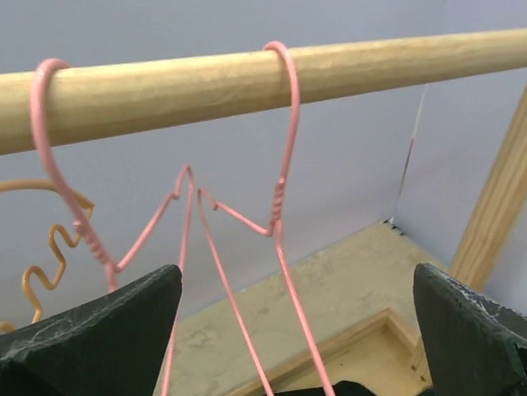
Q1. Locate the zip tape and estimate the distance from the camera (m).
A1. I don't see the zip tape anywhere in the frame.

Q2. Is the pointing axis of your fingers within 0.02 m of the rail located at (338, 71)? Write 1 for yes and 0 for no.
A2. 0

